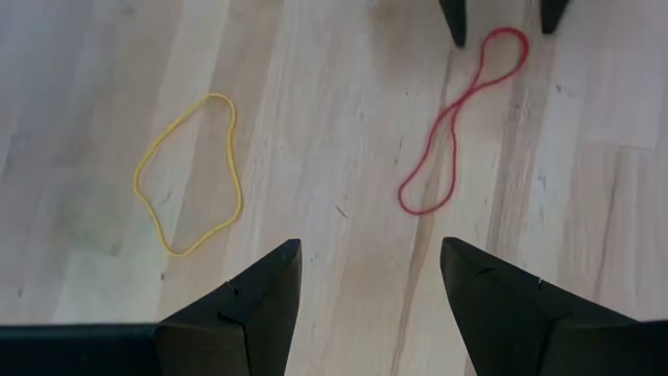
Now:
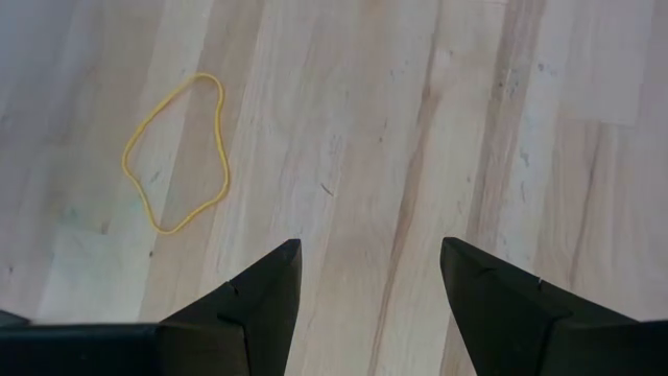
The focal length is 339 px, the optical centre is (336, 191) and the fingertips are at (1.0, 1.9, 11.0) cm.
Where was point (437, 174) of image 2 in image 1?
[454, 197]
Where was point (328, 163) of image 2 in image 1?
[343, 185]
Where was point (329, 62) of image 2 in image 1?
[343, 83]
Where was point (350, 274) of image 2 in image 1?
[366, 298]
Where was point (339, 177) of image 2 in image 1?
[354, 199]
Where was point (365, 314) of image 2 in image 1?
[383, 339]
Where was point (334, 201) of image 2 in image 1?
[349, 223]
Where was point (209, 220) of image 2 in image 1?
[222, 243]
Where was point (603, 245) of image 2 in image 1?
[626, 270]
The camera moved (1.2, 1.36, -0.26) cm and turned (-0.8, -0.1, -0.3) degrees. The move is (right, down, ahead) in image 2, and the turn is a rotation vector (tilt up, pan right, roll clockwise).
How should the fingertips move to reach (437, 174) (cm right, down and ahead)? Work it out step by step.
Same point in image 1: (454, 197)
Lens distortion: small
With the camera's turn undone = (454, 197) rotated by (0.8, 0.1, 0.3) degrees = (455, 193)
Disparity in y = 193 - 174 = 19 px
Pixels from centre = 193 - 191 = 2 px
Depth = (focal length * move down - pixels from centre * move ahead) / disparity = (339 * 1.36 - 2 * (-0.26)) / 19 = (461.04 - (-0.52)) / 19 = 461.56 / 19 = 24.3 cm
Right of the camera = (x - centre x) * depth / focal length = (437 - 336) * 24.3 / 339 = 7.2 cm
Down from the camera = (y - centre y) * depth / focal length = (174 - 191) * 24.3 / 339 = -1.2 cm
Offset = (right, down, depth) - fingertips = (7.2, -1.2, 24.3) - (1.0, 1.9, 11.0) = (6.2, -3.1, 13.3) cm
Would the fingertips close on that exact spot? no
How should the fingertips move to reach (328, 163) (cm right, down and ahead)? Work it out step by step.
Same point in image 1: (343, 185)
Lens distortion: small
With the camera's turn undone = (343, 185) rotated by (0.8, 0.1, 0.3) degrees = (344, 180)
Disparity in y = 180 - 163 = 17 px
Pixels from centre = 180 - 191 = -11 px
Depth = (focal length * move down - pixels from centre * move ahead) / disparity = (339 * 1.36 - (-11) * (-0.26)) / 17 = (461.04 - 2.86) / 17 = 458.18 / 17 = 27.0 cm
Right of the camera = (x - centre x) * depth / focal length = (328 - 336) * 27.0 / 339 = -0.6 cm
Down from the camera = (y - centre y) * depth / focal length = (163 - 191) * 27.0 / 339 = -2.2 cm
Offset = (right, down, depth) - fingertips = (-0.6, -2.2, 27.0) - (1.0, 1.9, 11.0) = (-1.6, -4.1, 16.0) cm
Would the fingertips close on that exact spot? no
